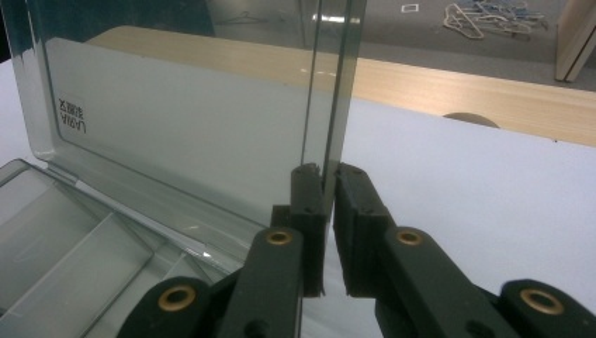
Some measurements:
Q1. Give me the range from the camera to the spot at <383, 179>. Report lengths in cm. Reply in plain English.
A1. The distance from the camera to the spot at <383, 179> is 18.8 cm.

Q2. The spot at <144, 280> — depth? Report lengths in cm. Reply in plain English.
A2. The depth of the spot at <144, 280> is 16.1 cm.

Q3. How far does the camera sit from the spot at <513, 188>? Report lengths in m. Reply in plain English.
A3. Along the camera's viewing axis, the spot at <513, 188> is 0.171 m out.

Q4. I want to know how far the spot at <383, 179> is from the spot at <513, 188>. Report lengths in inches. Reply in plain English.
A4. The distance from the spot at <383, 179> to the spot at <513, 188> is 2.8 in.

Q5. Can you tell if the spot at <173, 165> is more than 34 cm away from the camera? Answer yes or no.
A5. No.

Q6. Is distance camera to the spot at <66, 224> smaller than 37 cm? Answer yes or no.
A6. Yes.

